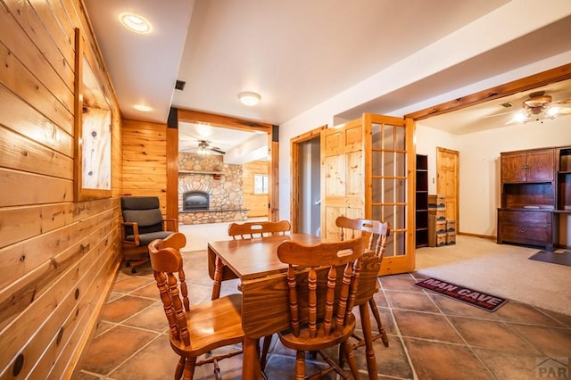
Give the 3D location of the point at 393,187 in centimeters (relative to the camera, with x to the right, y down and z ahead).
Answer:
(145, -3, 311)

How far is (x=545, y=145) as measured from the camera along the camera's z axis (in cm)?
463

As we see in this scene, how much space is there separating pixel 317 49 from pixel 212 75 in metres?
1.33

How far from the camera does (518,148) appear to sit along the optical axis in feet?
16.3

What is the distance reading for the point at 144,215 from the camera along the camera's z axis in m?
3.55

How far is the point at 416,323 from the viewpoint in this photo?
1883 mm

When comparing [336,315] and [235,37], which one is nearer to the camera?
[336,315]

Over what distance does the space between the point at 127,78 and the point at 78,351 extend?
2.48 m

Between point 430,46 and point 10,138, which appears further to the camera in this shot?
point 430,46

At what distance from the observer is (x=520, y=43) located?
181cm

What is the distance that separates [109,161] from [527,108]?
18.9 ft

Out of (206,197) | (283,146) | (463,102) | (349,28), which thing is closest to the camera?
(349,28)

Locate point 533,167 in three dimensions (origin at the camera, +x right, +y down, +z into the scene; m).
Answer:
(4.89, -0.45, 4.55)

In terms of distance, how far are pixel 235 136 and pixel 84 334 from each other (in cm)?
528

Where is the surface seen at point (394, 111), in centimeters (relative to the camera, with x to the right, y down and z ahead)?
(159, -114, 335)

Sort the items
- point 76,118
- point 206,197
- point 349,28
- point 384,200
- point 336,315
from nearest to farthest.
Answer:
1. point 336,315
2. point 76,118
3. point 349,28
4. point 384,200
5. point 206,197

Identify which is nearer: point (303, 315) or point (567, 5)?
point (303, 315)

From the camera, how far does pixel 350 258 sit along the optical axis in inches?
38.3

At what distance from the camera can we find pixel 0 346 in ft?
2.26

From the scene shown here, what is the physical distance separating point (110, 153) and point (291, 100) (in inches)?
99.1

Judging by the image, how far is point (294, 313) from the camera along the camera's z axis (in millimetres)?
987

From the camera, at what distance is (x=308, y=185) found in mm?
4750

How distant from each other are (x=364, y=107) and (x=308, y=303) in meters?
2.89
